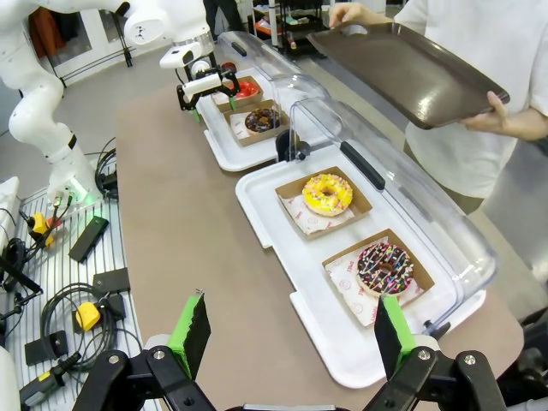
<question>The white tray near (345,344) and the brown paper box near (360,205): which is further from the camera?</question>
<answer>The brown paper box</answer>
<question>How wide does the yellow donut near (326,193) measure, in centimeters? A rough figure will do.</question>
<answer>9 centimeters</answer>
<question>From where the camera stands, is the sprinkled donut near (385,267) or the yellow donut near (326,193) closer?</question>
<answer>The sprinkled donut</answer>
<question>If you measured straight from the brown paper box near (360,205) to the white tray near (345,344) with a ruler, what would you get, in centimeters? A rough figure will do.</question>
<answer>26 centimeters</answer>
